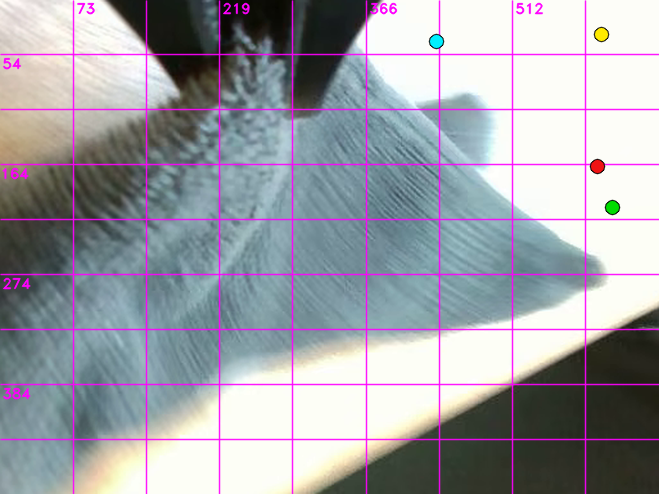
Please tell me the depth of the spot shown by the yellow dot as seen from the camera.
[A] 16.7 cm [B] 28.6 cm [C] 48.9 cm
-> [B] 28.6 cm
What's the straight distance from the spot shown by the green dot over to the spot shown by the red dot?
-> 2.0 cm
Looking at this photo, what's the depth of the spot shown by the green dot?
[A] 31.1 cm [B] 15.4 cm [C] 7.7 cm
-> [A] 31.1 cm
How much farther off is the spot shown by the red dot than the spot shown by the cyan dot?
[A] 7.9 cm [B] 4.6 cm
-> [B] 4.6 cm
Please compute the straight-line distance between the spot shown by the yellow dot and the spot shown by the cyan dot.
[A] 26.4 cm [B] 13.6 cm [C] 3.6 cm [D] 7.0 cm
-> [D] 7.0 cm
